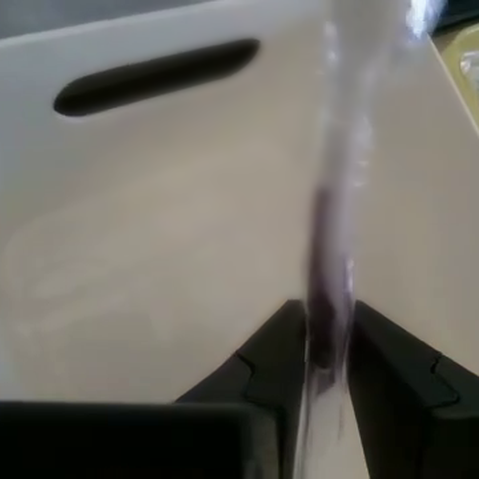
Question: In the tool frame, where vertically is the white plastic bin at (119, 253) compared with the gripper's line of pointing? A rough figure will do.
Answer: Up 2 millimetres.

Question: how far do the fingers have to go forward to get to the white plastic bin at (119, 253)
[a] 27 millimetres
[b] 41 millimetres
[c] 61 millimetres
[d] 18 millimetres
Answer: b

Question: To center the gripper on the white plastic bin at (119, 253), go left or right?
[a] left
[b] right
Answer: a

